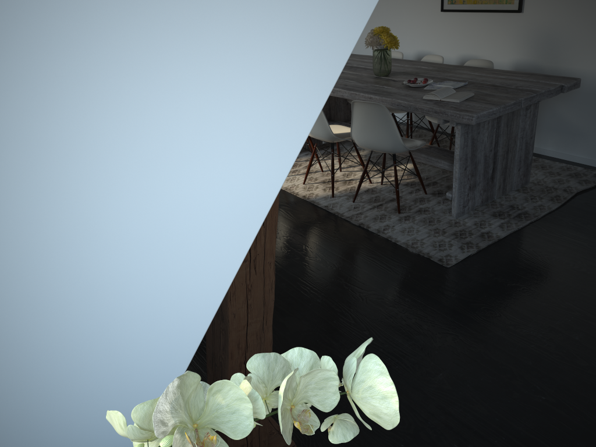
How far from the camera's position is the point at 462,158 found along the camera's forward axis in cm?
329

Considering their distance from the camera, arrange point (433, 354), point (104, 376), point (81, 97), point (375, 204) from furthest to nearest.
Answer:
point (375, 204)
point (433, 354)
point (104, 376)
point (81, 97)

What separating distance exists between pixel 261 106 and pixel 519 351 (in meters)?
2.07

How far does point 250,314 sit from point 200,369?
1.04 metres

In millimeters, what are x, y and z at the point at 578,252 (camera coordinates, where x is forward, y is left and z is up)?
(2970, -1616, -169)

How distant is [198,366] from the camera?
7.80 ft

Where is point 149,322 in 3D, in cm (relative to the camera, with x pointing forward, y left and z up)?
(64, 18, -12)

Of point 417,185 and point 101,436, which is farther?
point 417,185

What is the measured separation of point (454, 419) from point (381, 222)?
1709mm

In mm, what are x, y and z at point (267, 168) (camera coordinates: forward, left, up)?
(665, 39, 71)

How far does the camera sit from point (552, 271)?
282 cm

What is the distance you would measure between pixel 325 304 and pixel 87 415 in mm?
2146

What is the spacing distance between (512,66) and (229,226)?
439 cm

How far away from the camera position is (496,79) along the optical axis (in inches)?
143

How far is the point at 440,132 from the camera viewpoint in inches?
204

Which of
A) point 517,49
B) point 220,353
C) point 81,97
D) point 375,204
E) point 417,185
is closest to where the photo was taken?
point 81,97

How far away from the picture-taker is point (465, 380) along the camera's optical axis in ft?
7.08

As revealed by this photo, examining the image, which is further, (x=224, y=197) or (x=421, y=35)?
(x=421, y=35)

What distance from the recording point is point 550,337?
2.35 metres

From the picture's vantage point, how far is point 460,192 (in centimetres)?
339

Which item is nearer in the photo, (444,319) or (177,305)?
(177,305)

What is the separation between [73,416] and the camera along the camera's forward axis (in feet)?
2.02

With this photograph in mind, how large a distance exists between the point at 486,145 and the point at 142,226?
3.19 metres
